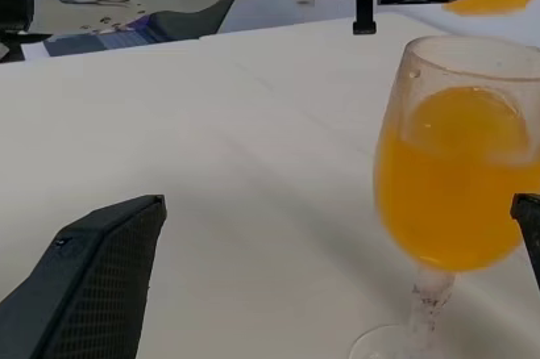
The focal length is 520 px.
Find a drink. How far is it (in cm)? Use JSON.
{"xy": [453, 167], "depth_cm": 19.2}
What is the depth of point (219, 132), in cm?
50.6
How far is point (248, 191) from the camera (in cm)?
41.7
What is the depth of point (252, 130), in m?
0.510
